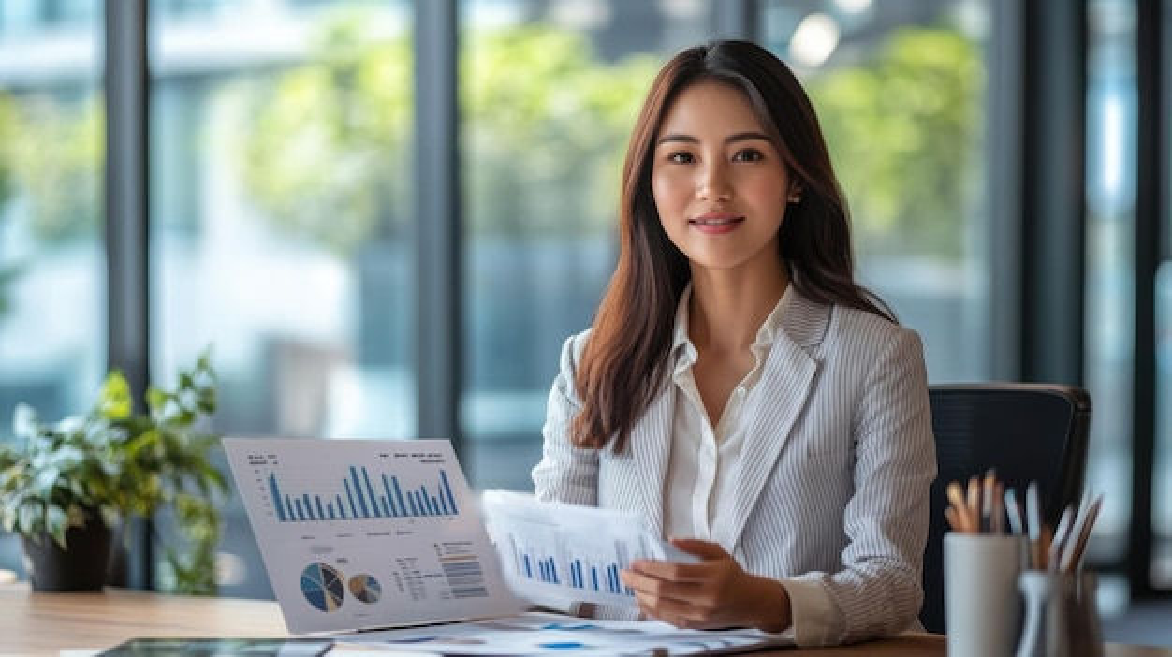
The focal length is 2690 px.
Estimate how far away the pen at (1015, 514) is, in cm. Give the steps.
Edge pixels: (1008, 489), (1019, 535)
Real span across the line of sight ≈ 3.9 cm
Span in the image = √((1019 - 1008)² + (535 - 489)²) = 47 px
Distance from the camera = focal length · real span / span in the image = 2690 · 3.9 / 47 = 223.2 cm
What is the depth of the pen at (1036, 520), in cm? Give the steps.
Edge pixels: (1031, 483), (1040, 569)
Real span across the line of sight ≈ 7.0 cm
Span in the image = √((1040 - 1031)² + (569 - 483)²) = 86 px
Distance from the camera = focal length · real span / span in the image = 2690 · 7.0 / 86 = 219.0 cm
